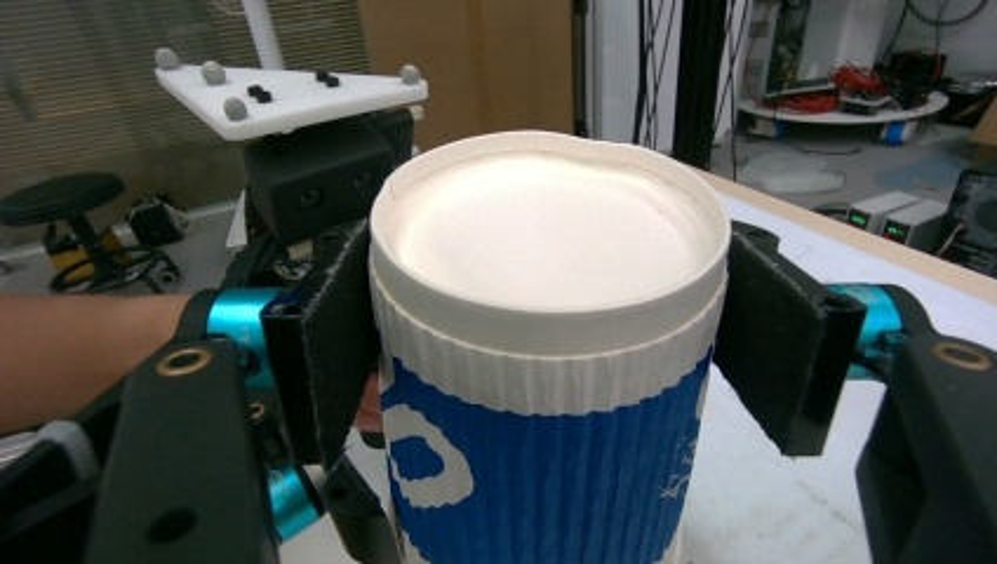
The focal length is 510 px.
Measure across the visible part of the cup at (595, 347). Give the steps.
Real size ≈ 5.4 cm
Edges: (382, 347), (713, 347)
Apparent size = 713 - 382 = 331 px
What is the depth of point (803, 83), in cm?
262.8
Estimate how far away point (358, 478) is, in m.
0.11
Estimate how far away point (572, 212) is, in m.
0.09
